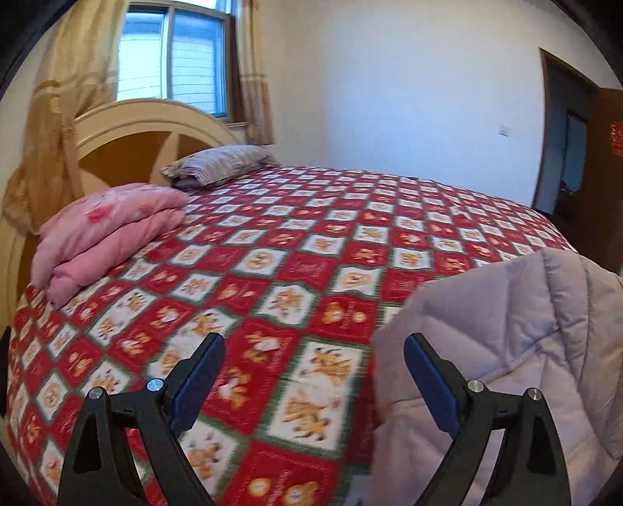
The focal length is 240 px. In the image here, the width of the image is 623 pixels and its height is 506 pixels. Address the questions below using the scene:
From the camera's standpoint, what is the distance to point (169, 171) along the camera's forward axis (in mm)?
993

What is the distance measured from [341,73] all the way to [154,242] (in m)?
1.90

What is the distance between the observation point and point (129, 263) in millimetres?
478

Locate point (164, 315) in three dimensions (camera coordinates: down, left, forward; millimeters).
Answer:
(81, 251, 342)

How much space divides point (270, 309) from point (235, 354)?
0.312ft

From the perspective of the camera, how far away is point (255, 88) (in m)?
1.37

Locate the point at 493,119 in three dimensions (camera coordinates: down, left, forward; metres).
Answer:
(-1.237, -1.504, 1.265)

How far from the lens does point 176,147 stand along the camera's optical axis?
3.362 ft

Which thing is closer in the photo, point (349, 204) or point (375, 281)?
point (375, 281)

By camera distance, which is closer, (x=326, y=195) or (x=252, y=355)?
(x=252, y=355)

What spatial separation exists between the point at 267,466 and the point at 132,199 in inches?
27.17

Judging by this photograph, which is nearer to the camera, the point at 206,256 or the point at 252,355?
the point at 252,355

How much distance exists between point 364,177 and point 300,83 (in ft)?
4.26

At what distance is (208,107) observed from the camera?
1.30m

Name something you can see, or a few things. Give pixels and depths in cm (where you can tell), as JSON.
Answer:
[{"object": "red checked bedspread", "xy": [311, 253], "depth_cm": 49.0}, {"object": "striped pillow", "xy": [217, 163], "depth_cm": 99.2}, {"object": "cream headboard", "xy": [148, 128], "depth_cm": 81.1}, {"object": "folded pink quilt", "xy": [108, 226], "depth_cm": 44.5}, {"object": "pale lilac quilted jacket", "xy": [506, 350]}]

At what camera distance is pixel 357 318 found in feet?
1.14

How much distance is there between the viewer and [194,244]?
0.55 metres

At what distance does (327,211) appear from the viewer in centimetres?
69.1
